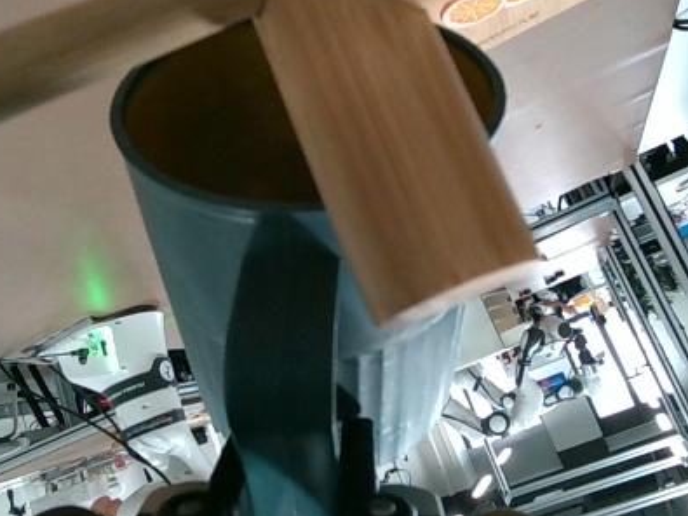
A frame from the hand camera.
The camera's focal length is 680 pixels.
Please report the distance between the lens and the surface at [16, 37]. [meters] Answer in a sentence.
The surface at [16, 37] sits about 0.076 m away.
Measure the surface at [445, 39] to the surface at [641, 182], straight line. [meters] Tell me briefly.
Just about 1.649 m.
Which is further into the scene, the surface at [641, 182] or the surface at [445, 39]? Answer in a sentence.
The farther one is the surface at [641, 182].
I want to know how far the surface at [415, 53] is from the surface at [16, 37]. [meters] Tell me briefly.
About 0.048 m apart.
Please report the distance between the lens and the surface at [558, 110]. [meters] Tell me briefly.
Depth: 1.015 m.
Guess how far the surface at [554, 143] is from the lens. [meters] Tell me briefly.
Roughly 1.185 m.
